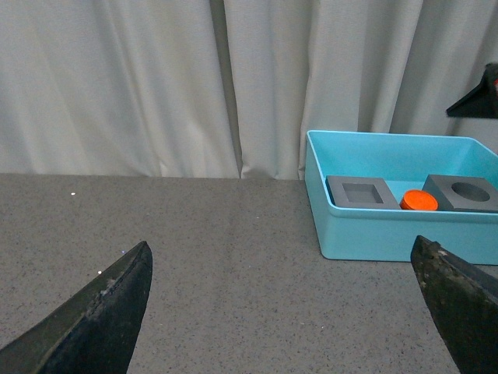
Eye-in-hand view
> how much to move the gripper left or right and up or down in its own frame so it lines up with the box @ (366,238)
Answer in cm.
right by 15.1 and down by 19.7
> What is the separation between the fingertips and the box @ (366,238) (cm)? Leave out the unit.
35.4
